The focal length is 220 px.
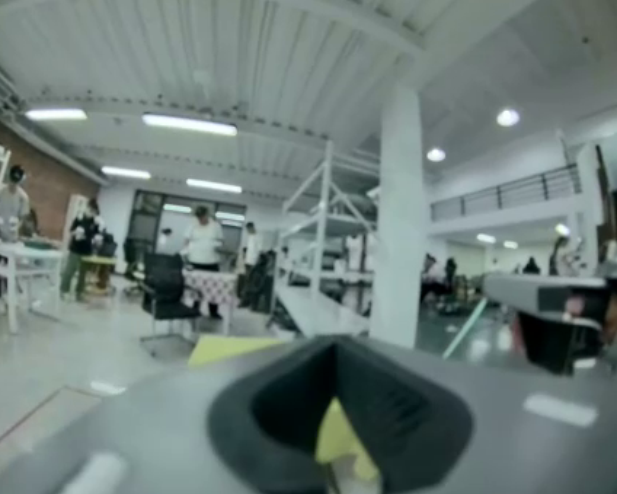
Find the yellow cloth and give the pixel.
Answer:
(344, 439)

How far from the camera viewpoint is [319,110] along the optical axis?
2361 millimetres

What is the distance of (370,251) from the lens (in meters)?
7.487

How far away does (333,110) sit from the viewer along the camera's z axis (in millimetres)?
2323

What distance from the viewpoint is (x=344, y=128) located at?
268.3 cm

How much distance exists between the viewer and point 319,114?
2.451 metres

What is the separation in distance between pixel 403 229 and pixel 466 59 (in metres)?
2.076

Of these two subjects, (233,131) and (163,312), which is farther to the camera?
(233,131)

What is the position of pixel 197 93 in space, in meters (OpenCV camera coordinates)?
(-1.391, -1.807, 2.165)

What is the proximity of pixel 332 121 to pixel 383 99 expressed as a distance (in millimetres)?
911

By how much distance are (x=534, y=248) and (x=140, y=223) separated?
1287.8 cm

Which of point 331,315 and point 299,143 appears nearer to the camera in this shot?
point 331,315

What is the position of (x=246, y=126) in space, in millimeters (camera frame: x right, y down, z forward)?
(-861, -1608, 2663)

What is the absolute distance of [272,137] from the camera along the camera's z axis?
9.056 feet

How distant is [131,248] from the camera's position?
3.645m

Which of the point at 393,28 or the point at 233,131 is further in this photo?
the point at 233,131

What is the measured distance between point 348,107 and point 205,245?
287.0cm

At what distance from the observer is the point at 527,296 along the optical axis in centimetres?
11.9
